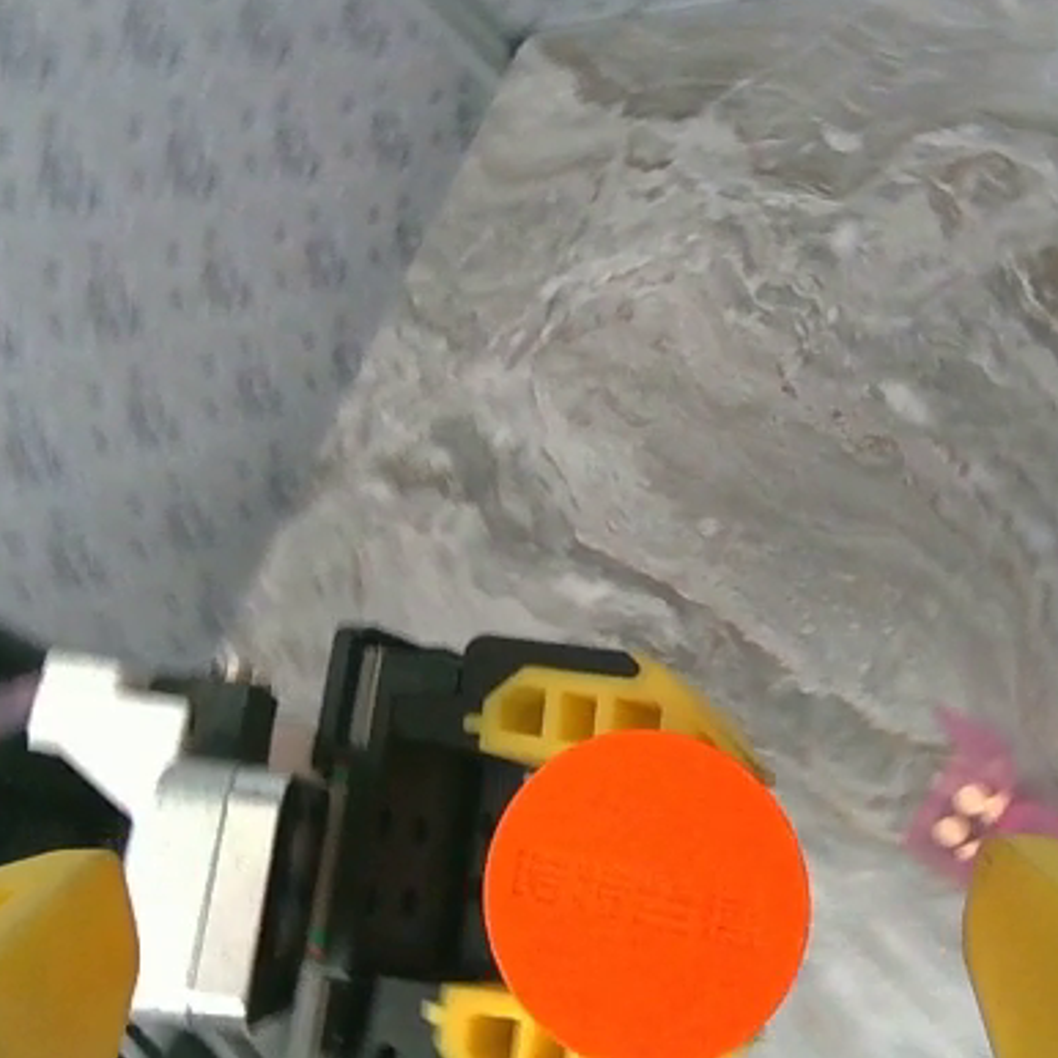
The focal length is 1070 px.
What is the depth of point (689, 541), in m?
0.556
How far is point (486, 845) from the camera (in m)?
0.271
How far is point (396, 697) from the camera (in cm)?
24.0
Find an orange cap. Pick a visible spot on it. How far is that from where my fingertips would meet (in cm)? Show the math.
Where the fingertips would meet: pixel (550, 894), depth ≈ 9.3 cm
Orange cap: pixel (648, 872), depth ≈ 16.2 cm
Forward = object depth - fingertip depth = 16.2 - 9.3 = 6.9 cm
Right of the fingertips ≈ 1.6 cm
Down from the fingertips ≈ 2.3 cm
Total distance = √(forward² + right² + down²) = √(6.9² + 1.6² + 2.3²) = 7.4 cm
